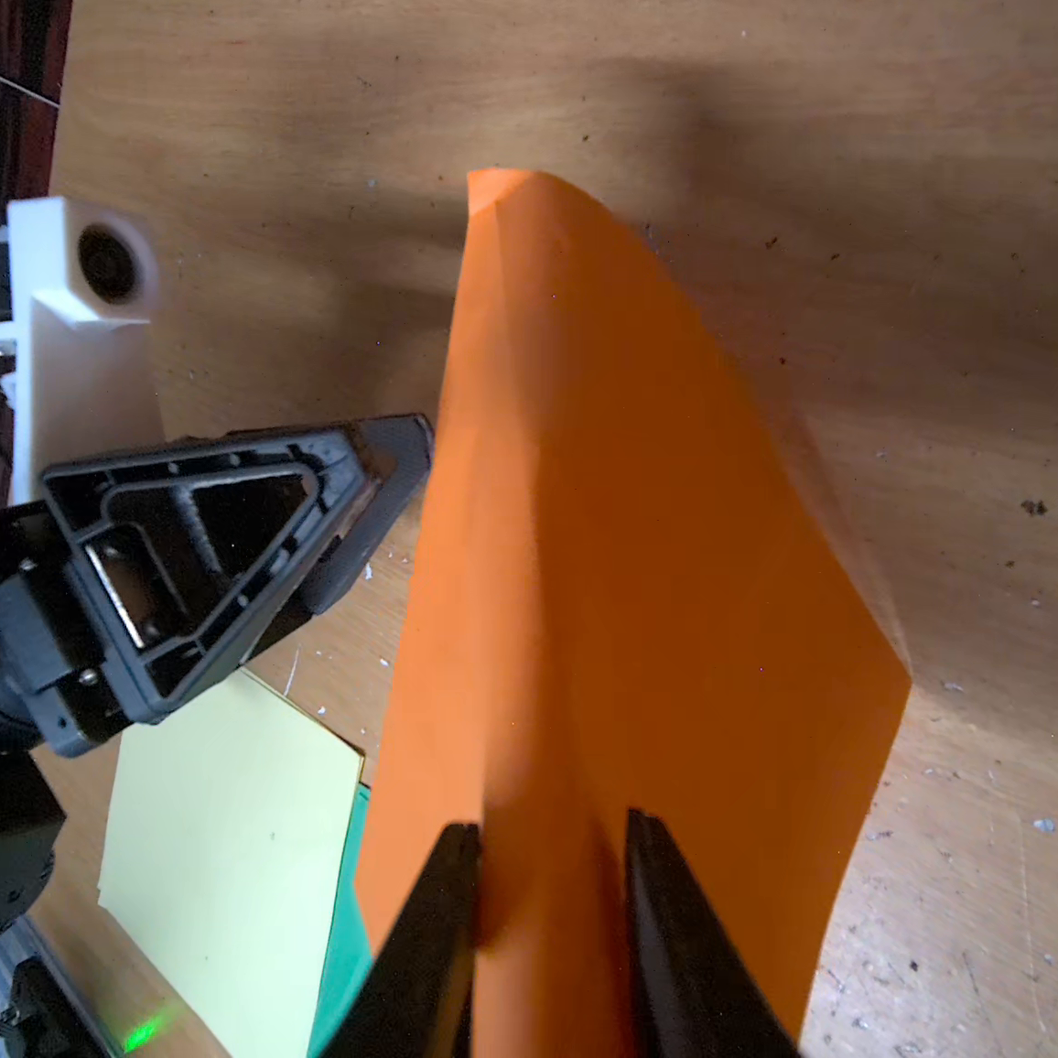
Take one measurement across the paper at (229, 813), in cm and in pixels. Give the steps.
Actual size ≈ 19.0 cm
Edges: (193, 1008), (255, 678)
Apparent size = √((255 - 193)² + (1008 - 678)²) = 336 px
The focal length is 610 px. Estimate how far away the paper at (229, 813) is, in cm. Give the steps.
Depth = focal length · actual size / apparent size = 610 · 19.0 / 336 = 34.5 cm
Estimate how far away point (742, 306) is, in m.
0.196
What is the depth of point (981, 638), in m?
0.166
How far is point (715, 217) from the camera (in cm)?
20.1
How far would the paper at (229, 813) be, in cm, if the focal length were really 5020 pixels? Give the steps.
Depth = focal length · actual size / apparent size = 5020 · 19.0 / 336 = 283.9 cm
